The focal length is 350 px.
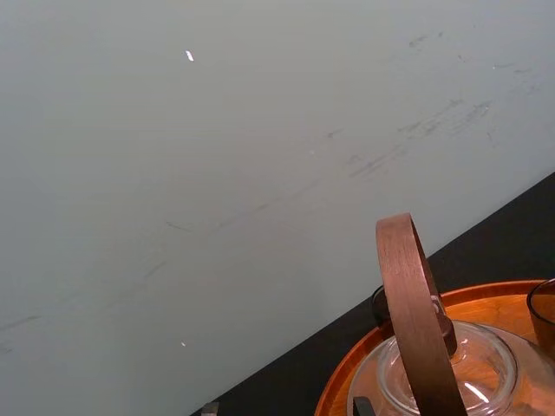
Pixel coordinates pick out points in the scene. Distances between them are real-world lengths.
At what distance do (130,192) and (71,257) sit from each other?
3.65 inches

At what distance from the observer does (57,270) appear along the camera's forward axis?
14.21 inches

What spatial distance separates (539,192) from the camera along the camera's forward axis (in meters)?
0.488

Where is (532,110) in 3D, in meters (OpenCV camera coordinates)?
(0.369, -0.144, 0.500)

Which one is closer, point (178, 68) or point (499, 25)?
point (178, 68)

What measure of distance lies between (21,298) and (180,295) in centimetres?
16.2

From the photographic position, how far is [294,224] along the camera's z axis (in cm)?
42.0

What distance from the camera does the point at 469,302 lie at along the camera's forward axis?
0.321 meters

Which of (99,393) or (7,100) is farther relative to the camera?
(99,393)

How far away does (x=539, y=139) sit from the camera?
1.692 feet

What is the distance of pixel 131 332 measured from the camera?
1.296 ft

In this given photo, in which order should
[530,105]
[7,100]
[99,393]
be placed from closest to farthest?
1. [7,100]
2. [99,393]
3. [530,105]

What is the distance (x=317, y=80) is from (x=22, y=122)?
0.305m

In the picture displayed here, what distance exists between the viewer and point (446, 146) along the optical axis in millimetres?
461

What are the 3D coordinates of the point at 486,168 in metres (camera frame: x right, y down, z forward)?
(0.291, -0.056, 0.483)

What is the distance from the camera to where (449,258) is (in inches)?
16.95

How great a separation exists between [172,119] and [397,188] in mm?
290

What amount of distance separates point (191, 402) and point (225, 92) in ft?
1.250

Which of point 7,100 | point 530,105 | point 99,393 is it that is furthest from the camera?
point 530,105

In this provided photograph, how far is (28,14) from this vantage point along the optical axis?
1.026 feet

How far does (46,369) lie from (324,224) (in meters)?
0.356

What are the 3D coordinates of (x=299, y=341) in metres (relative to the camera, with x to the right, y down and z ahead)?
(0.025, 0.175, 0.449)
